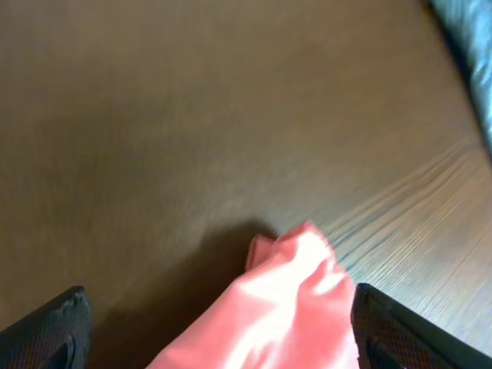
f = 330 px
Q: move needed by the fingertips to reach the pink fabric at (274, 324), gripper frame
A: 26mm right / 64mm down / 48mm forward
